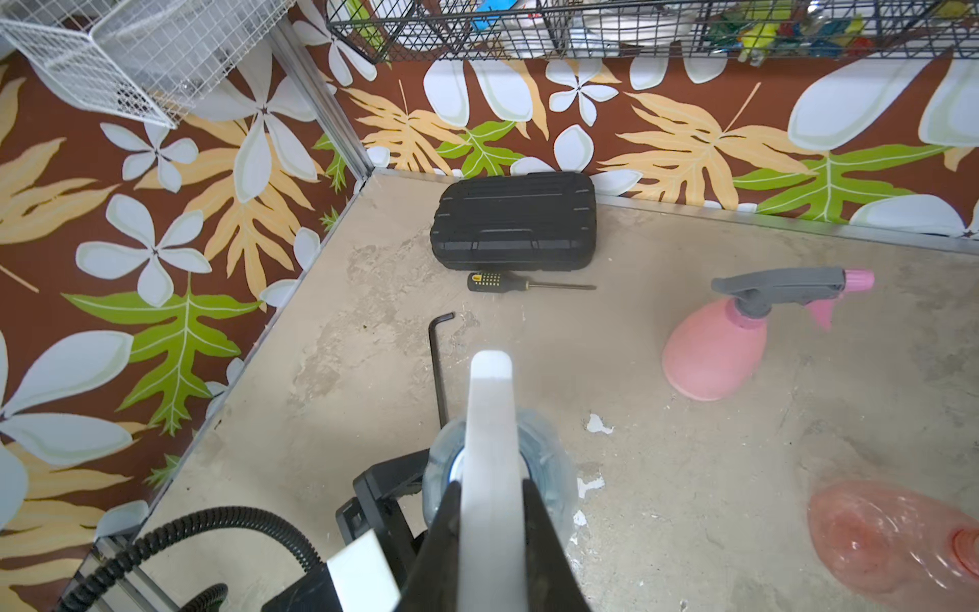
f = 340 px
How long is it, the black case at 508,222, in cm? Round it.
around 24 cm
Which is closer to where the photo was taken from, the screwdriver at 484,281 or the orange bottle at 892,549?
the orange bottle
need width of the black case at 508,222
Measure in cm. Round it.
around 14 cm
